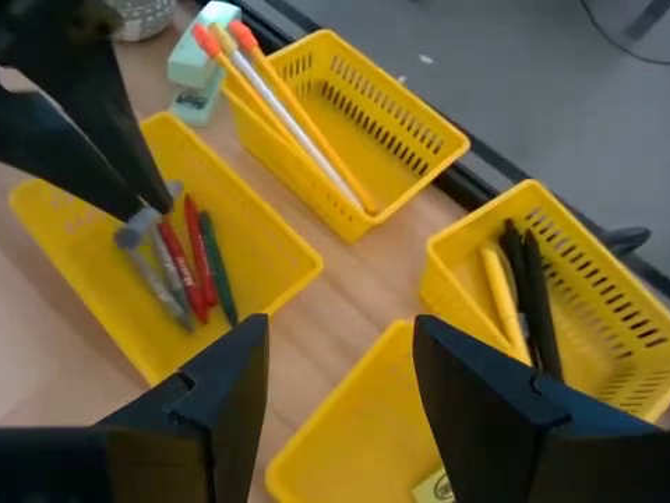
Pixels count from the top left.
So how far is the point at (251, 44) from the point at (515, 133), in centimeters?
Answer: 152.9 cm
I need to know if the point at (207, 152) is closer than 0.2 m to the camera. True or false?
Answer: false
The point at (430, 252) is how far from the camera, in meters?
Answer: 0.282 m
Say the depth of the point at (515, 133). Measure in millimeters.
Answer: 1655 mm
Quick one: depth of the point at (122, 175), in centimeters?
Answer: 16.9 cm
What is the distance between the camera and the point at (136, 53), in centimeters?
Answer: 39.1 cm
